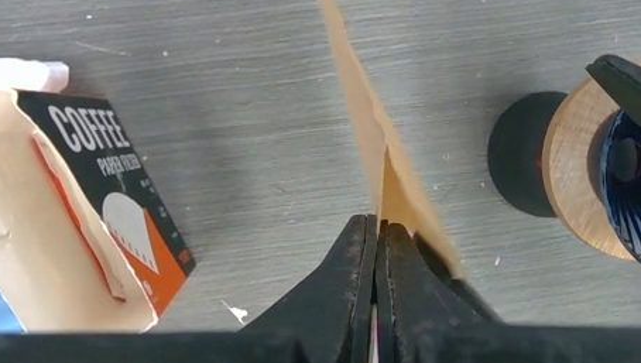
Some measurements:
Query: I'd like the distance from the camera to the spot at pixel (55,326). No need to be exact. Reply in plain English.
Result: That's 33 centimetres.
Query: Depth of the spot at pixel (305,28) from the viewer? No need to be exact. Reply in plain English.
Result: I'd say 43 centimetres.
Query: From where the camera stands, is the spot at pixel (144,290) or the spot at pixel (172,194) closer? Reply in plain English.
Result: Should be the spot at pixel (144,290).
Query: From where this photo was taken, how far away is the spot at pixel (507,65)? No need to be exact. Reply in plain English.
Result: It's 43 centimetres away.
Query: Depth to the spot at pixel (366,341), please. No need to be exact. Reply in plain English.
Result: Roughly 9 centimetres from the viewpoint.
